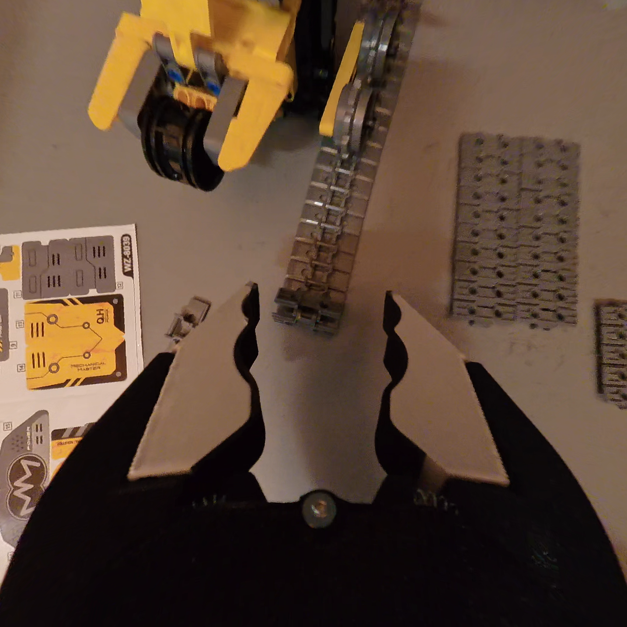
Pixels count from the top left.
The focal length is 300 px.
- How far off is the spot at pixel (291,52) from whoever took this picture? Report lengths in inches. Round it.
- approx. 6 in
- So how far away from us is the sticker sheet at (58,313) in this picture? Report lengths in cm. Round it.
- approx. 18 cm
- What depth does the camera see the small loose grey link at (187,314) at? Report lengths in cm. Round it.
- approx. 18 cm
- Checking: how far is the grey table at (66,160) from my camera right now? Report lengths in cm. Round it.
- approx. 19 cm
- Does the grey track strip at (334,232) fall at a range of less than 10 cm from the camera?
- no
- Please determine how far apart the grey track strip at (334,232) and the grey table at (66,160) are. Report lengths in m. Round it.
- approx. 0.17 m
